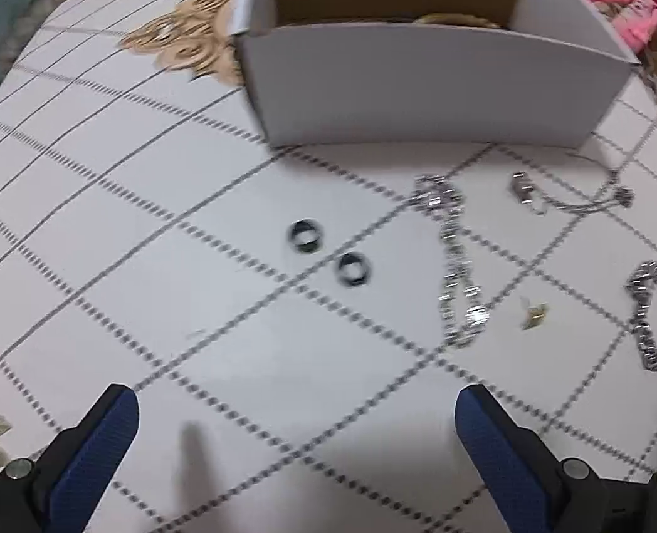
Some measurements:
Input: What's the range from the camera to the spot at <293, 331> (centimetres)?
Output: 15.2 centimetres
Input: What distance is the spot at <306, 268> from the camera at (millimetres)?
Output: 161 millimetres
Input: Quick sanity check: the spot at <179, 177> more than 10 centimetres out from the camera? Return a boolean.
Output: true
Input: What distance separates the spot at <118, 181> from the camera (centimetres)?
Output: 18.1 centimetres
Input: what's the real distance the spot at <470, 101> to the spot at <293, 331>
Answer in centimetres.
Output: 12.8 centimetres
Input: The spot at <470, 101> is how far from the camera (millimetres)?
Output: 156 millimetres
